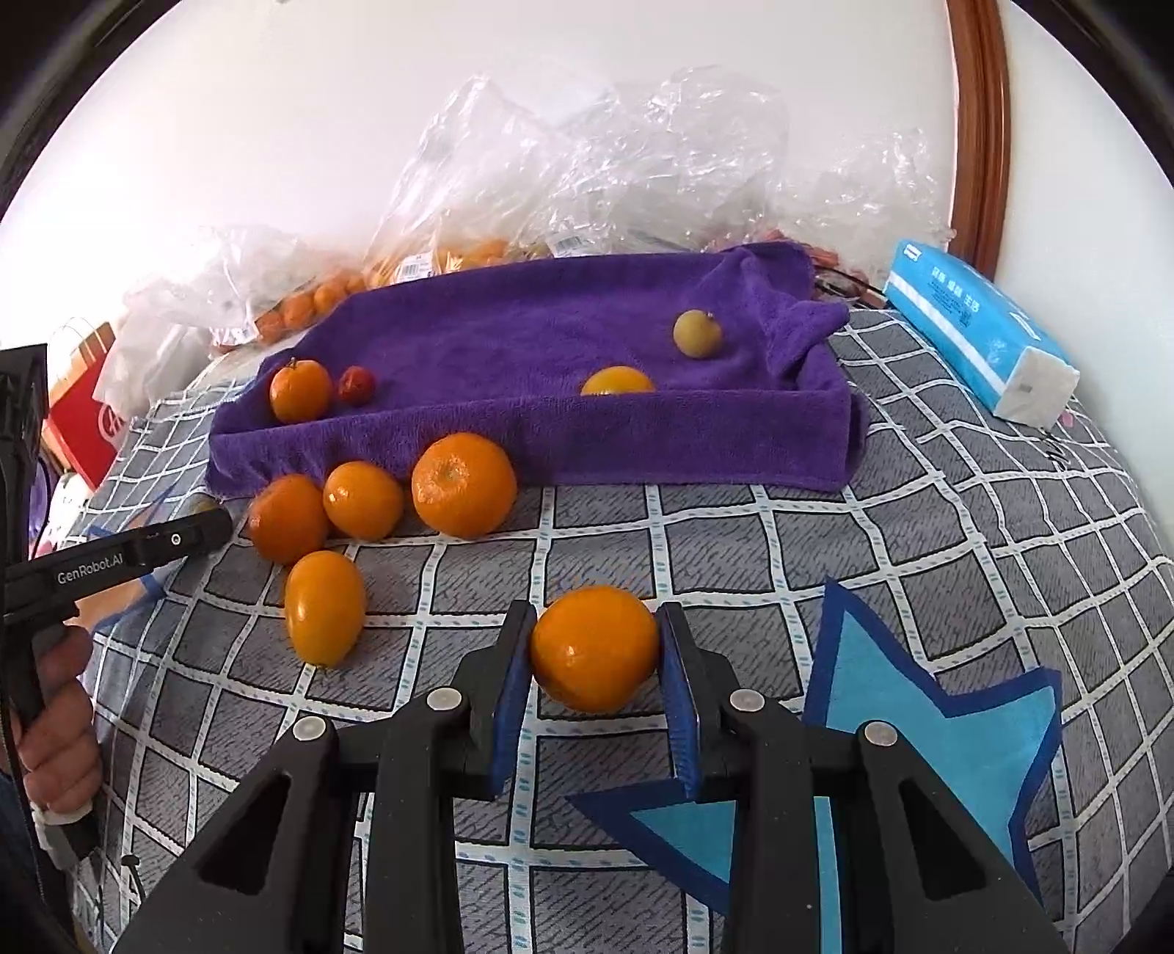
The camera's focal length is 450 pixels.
[request] If this photo were rotated 90 degrees counterclockwise, would the blue tissue pack be below or above the orange fruit near 593,643?
[reply] above
[request] If you flipped this picture across its horizontal axis, on which side of the yellowish fruit near 695,332 would the blue tissue pack be: left or right?
[reply] right
[request] Suppose a leash fixed at the camera lets a toy go as far as the blue tissue pack at most. Could the toy get to the orange fruit near 593,643?
[reply] yes
